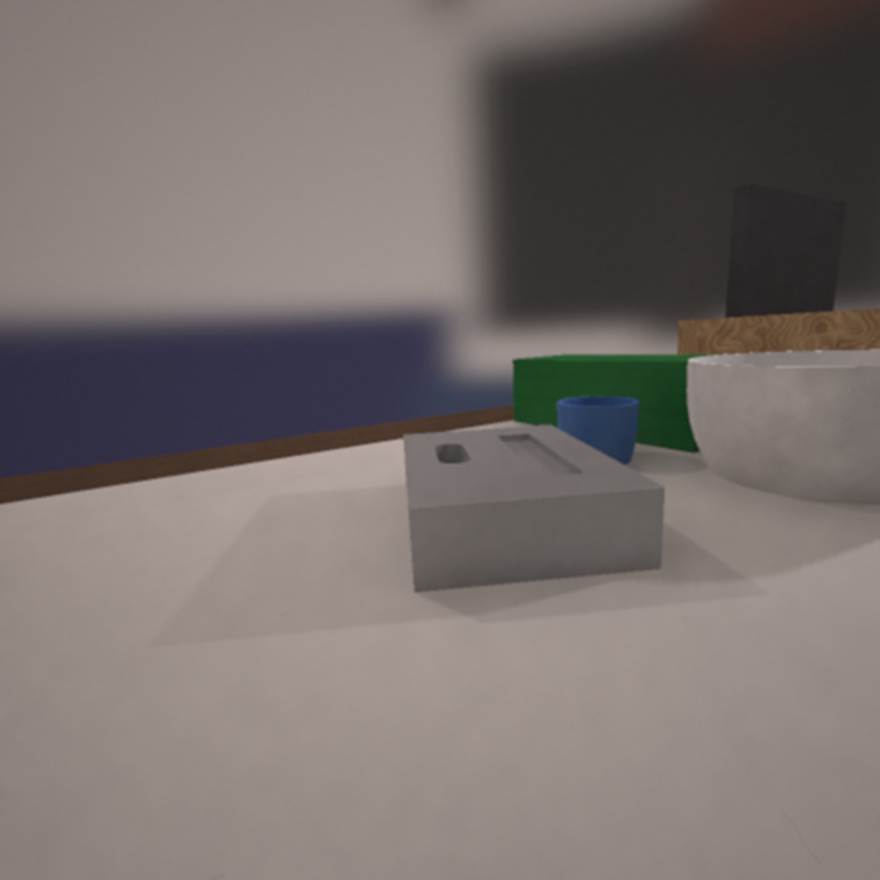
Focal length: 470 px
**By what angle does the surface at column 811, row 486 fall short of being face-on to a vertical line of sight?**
~61°

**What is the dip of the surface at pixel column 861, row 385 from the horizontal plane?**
~89°

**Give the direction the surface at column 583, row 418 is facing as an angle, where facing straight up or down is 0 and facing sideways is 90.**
~89°

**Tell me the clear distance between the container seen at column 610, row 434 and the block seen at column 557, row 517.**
~3.2 centimeters

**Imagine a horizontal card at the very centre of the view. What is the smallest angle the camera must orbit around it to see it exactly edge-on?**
~12°

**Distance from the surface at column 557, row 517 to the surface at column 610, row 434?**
~20.8 centimeters

